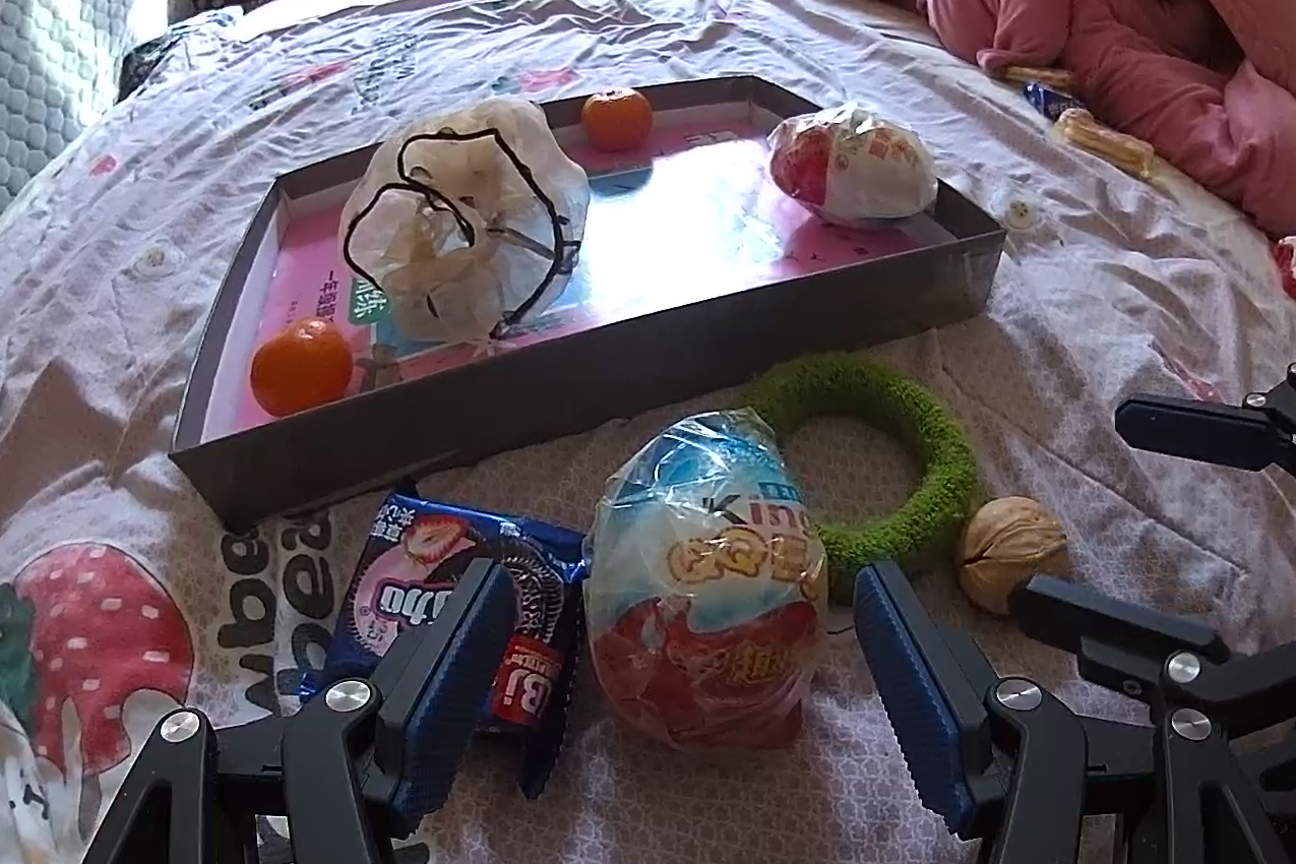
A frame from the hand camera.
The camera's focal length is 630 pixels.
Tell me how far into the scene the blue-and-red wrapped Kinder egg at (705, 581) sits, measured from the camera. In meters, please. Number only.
0.112
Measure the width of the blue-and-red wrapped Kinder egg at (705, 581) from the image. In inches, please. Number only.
1.9
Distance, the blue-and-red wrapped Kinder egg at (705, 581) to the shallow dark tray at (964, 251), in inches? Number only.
6.5
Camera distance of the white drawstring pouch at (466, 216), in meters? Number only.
0.197
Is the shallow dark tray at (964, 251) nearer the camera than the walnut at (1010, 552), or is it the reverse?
walnut
